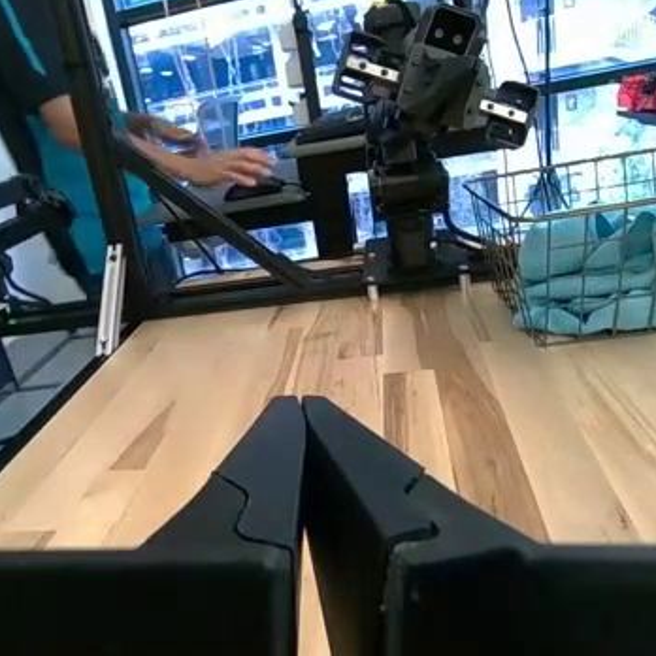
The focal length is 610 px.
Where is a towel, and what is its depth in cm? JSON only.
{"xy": [617, 266], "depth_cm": 52.0}
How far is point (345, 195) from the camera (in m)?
1.153
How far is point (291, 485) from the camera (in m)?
0.071
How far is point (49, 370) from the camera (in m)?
3.183
